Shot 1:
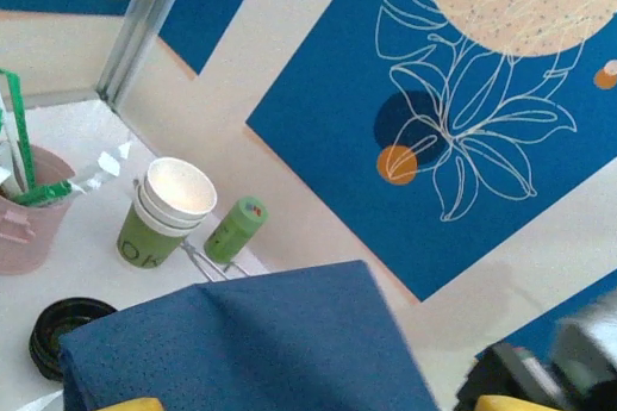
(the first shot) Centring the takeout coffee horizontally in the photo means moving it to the right.
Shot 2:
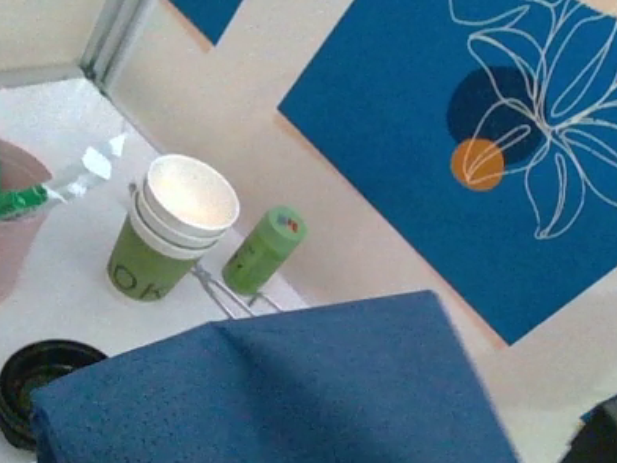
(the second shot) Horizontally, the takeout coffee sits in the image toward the left.
